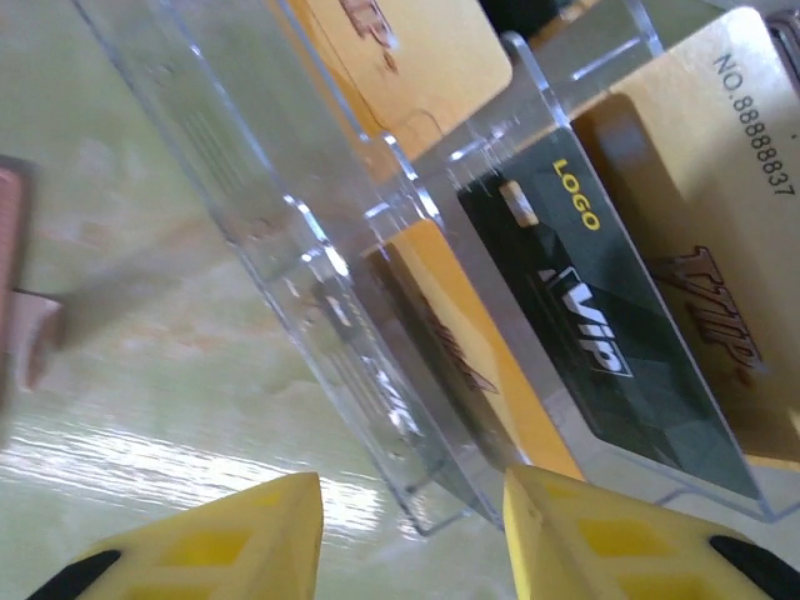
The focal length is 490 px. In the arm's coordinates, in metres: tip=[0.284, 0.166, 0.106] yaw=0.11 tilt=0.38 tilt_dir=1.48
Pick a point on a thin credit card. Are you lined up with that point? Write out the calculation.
Thin credit card: pixel (568, 261)
Spot straight below the gripper: (390, 382)
Error right in the picture ≈ 0.038 m
Error up in the picture ≈ 0.043 m
Picture right, in the arm's axes = (cos(yaw), sin(yaw)) = (cos(0.11), sin(0.11)) = (0.994, 0.110)
Picture up, in the arm's axes = (-sin(yaw), cos(yaw)) = (-0.110, 0.994)
Move = error right · picture right + error up · picture up = 0.038 · (0.994, 0.110) + 0.043 · (-0.110, 0.994) = (0.033, 0.047) m
Goal = tip + move = (0.284, 0.166) + (0.033, 0.047) = (0.317, 0.213) m
Length of the move = √(0.033² + 0.047²) = 0.057 m
Lined up (within 0.02 m)? 0.057 ≥ 0.02, so no
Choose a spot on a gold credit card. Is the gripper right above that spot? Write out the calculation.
Gold credit card: pixel (415, 65)
Spot straight below the gripper: (390, 382)
Error right in the picture ≈ 0.003 m
Error up in the picture ≈ 0.086 m
Picture right, in the arm's axes = (cos(yaw), sin(yaw)) = (cos(0.11), sin(0.11)) = (0.994, 0.110)
Picture up, in the arm's axes = (-sin(yaw), cos(yaw)) = (-0.110, 0.994)
Move = error right · picture right + error up · picture up = 0.003 · (0.994, 0.110) + 0.086 · (-0.110, 0.994) = (-0.006, 0.086) m
Goal = tip + move = (0.284, 0.166) + (-0.006, 0.086) = (0.278, 0.252) m
Length of the move = √((-0.006)² + 0.086²) = 0.086 m
Lined up (within 0.02 m)? 0.086 ≥ 0.02, so no
